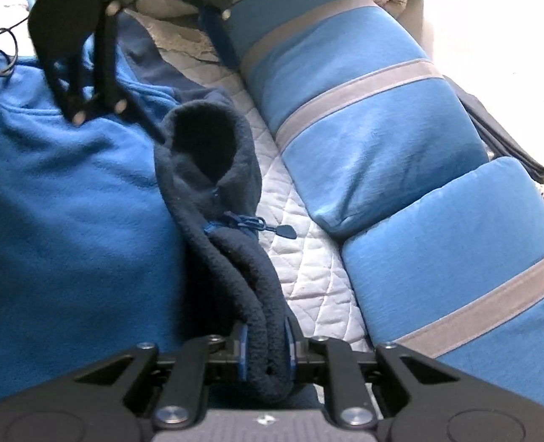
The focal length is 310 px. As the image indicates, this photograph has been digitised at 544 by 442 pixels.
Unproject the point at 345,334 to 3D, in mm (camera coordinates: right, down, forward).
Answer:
(89, 134, 354)

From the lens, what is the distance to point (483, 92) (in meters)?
0.62

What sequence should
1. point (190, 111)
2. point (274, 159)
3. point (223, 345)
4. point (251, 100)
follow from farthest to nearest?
point (251, 100) → point (274, 159) → point (190, 111) → point (223, 345)

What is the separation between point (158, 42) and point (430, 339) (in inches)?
23.58

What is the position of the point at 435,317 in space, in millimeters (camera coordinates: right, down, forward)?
(195, 111, 327)

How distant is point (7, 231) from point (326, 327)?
320 millimetres

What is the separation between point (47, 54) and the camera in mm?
114

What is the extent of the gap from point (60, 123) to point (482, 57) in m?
0.92

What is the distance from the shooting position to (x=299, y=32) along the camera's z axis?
505mm

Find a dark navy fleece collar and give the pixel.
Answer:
(223, 216)

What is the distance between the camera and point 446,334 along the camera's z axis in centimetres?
31.4

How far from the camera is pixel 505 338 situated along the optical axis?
276 mm

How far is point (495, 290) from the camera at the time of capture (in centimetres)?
30.1

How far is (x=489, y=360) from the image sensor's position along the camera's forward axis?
0.28 metres

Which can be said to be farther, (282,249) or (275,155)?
(275,155)

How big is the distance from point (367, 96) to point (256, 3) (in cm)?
34.2

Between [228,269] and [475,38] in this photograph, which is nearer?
[228,269]

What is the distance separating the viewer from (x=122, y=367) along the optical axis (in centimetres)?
7.3
